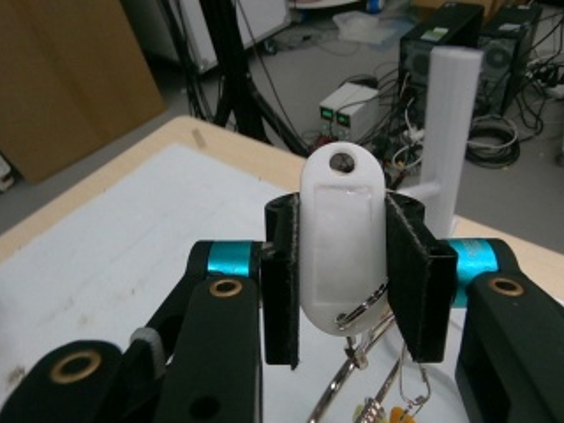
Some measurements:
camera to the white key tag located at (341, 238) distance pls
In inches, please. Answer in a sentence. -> The camera is separated from the white key tag located at (341, 238) by 3.8in.
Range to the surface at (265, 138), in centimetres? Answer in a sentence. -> From the lens, the surface at (265, 138) is about 162.7cm away.
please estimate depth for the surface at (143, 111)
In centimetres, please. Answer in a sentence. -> From the viewpoint of this photo, the surface at (143, 111) is 202.8cm away.
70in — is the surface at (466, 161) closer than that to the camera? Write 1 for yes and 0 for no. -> 1
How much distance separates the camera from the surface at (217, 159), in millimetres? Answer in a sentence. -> Looking through the camera, the surface at (217, 159) is about 604mm away.
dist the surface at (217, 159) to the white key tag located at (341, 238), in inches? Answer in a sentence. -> The white key tag located at (341, 238) lies at a distance from the surface at (217, 159) of about 20.8in.
